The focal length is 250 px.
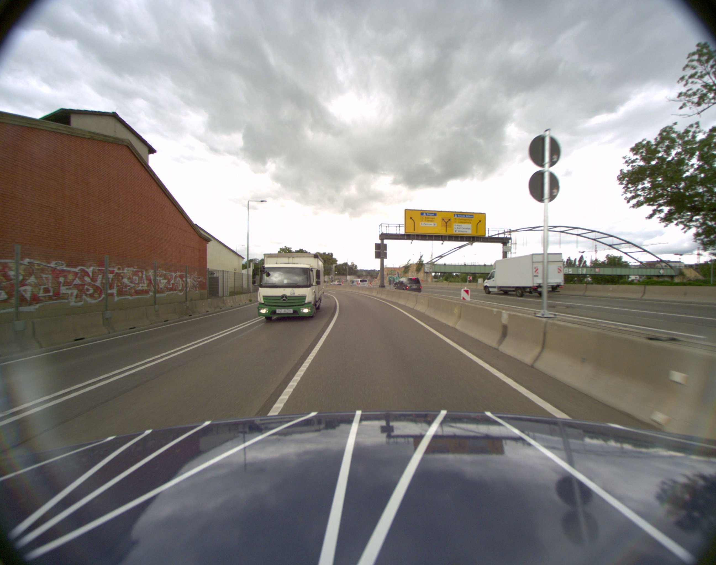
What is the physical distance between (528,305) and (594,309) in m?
2.68

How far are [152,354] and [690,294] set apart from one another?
22.3 metres

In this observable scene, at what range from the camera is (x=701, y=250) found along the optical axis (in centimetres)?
1878

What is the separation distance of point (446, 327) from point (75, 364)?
9809 mm

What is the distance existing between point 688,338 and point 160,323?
18291 mm

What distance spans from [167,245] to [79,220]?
585 cm

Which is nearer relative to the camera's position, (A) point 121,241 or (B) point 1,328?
(B) point 1,328

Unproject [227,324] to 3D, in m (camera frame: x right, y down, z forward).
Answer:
(-5.96, 1.78, 11.35)

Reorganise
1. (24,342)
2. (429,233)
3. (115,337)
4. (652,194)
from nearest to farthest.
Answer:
(24,342), (115,337), (652,194), (429,233)

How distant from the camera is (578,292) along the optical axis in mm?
18218

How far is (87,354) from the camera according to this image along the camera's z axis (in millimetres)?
6903

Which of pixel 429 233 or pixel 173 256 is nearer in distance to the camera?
pixel 173 256

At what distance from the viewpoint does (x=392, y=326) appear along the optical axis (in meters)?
9.01

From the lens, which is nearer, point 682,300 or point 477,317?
point 477,317

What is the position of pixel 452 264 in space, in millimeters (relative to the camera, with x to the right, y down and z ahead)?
(24735, -5683, 67135)

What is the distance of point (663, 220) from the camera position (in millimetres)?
17412

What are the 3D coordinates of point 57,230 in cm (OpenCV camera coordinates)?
(-1103, -199, 918)

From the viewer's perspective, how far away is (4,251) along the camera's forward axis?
25.0 feet

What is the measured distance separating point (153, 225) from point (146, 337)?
864cm

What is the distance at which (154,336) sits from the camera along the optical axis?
913 cm

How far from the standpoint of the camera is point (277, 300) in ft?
34.0

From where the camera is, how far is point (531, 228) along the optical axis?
74.5 m

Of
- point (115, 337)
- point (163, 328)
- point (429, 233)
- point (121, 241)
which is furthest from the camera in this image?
point (429, 233)
